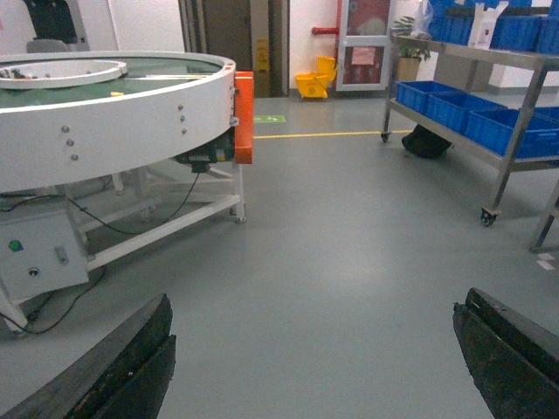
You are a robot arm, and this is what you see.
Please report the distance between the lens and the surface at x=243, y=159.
~1.70 metres
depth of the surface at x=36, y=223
~1.19 metres
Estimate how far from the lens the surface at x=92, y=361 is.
~0.07 metres
